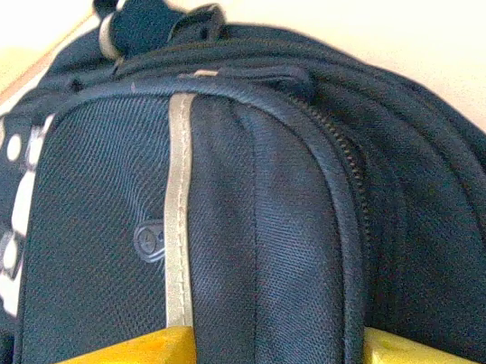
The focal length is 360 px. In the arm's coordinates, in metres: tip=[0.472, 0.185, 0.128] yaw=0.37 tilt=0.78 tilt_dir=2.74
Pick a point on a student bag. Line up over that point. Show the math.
Student bag: at (252, 226)
Spot straight below the gripper: (272, 344)
Gap right in the picture ≈ -0.004 m
Gap up in the picture ≈ 0.031 m
Picture right, in the arm's axes = (cos(yaw), sin(yaw)) = (cos(0.37), sin(0.37)) = (0.932, 0.362)
Picture up, in the arm's axes = (-sin(yaw), cos(yaw)) = (-0.362, 0.932)
Move = gap right * picture right + gap up * picture up = -0.004 * (0.932, 0.362) + 0.031 * (-0.362, 0.932) = (-0.015, 0.027) m
Target = tip + move = (0.472, 0.185) + (-0.015, 0.027) = (0.457, 0.212) m
Length of the move = sqrt((-0.015)^2 + 0.027^2) = 0.031 m
Lined up before the move (within 0.02 m)? 0.031 >= 0.02, so no
